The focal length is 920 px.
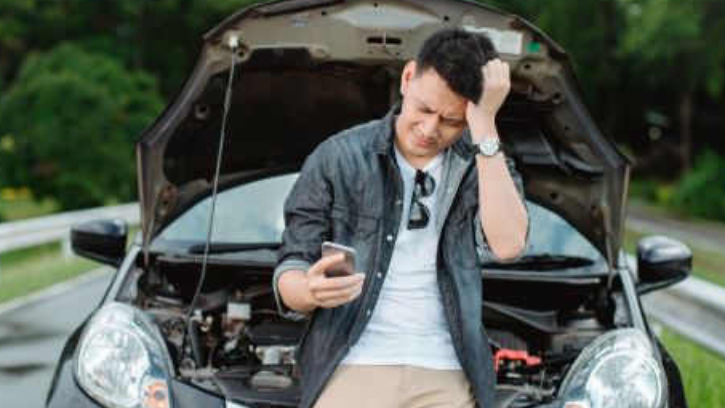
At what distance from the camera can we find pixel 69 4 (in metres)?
37.9

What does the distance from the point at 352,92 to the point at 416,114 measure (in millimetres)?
1699

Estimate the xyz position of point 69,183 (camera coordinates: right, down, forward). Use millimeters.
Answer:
(-6607, -469, 20653)

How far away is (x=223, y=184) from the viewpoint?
4254 millimetres

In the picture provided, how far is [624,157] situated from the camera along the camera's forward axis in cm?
363

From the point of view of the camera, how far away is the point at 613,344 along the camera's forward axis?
3109 mm

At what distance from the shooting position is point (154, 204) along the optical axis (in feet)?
12.9

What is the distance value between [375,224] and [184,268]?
1908 mm

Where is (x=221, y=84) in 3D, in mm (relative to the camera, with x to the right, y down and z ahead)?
(-569, -485, 3711)

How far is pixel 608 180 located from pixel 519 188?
4.44 ft

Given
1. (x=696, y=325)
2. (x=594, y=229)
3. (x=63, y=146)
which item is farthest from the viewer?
(x=63, y=146)

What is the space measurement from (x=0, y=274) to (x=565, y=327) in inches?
388

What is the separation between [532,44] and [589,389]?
122 centimetres

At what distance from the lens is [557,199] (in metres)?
4.01

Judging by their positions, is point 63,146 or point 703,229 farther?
point 703,229

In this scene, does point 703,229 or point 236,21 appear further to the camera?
point 703,229

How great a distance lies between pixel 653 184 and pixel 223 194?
50420 mm

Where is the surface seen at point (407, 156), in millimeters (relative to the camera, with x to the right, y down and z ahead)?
(120, -129, 2467)

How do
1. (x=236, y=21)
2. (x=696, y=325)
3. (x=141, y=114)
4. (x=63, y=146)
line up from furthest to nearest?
(x=141, y=114)
(x=63, y=146)
(x=696, y=325)
(x=236, y=21)

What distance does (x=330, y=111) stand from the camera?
4.19 m

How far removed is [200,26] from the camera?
132 feet

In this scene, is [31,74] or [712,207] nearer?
[31,74]

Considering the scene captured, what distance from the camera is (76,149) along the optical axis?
68.1 ft
